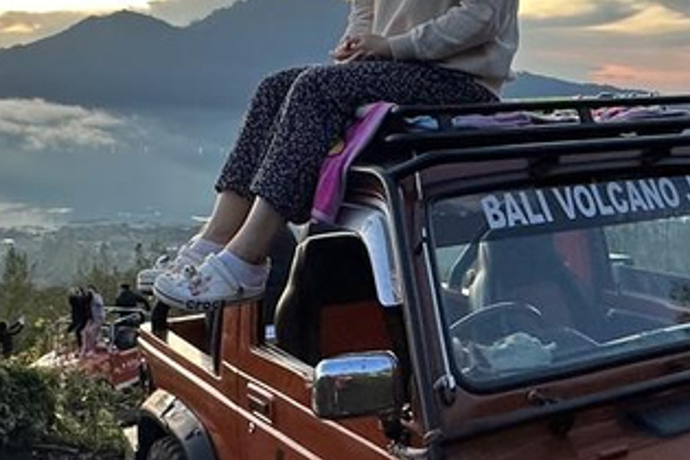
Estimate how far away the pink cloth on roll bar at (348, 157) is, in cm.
289.1
